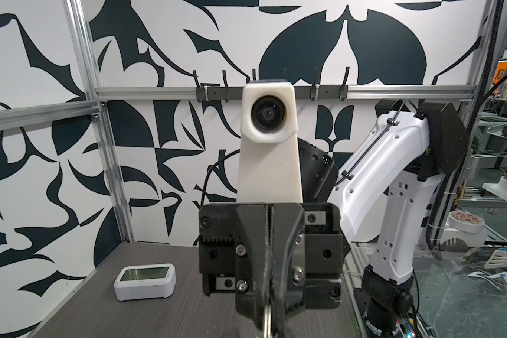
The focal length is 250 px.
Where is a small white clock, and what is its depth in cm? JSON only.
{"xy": [141, 281], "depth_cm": 61.4}
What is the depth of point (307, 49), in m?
0.64
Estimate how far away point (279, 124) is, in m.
0.16
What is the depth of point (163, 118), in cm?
74.3
